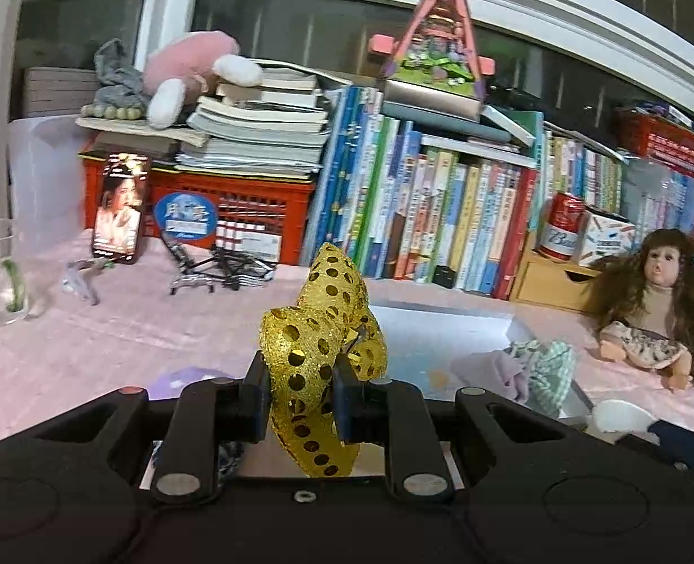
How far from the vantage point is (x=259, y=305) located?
52.3cm

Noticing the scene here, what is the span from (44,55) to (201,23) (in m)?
0.426

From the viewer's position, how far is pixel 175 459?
6.5cm

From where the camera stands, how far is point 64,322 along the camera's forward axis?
0.382 meters

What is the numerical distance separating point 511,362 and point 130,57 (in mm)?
837

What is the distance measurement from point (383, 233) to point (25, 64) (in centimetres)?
61.8

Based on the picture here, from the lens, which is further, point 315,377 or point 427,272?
point 427,272

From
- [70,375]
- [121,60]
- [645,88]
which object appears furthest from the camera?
[645,88]

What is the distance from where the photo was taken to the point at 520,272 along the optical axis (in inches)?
27.22

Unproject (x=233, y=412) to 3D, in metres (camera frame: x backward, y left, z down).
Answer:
(-0.095, 0.027, 0.031)

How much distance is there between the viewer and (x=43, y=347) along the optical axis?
337 mm

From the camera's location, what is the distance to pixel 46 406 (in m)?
0.271

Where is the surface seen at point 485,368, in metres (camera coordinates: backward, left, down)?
(-0.406, -0.141, 0.087)

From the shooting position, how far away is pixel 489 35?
0.751m

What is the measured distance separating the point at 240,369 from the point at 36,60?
0.522 metres

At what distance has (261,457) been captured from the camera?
29.5 centimetres

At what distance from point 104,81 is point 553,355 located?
75.7 centimetres

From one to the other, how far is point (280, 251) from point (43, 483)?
603mm

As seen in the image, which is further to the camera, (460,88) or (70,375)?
(460,88)

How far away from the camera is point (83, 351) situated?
351mm

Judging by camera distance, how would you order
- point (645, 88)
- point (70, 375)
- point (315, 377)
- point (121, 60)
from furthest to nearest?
1. point (645, 88)
2. point (121, 60)
3. point (70, 375)
4. point (315, 377)

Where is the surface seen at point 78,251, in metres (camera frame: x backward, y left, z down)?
(-0.546, 0.406, -0.042)

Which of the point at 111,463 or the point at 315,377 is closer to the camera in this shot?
the point at 111,463
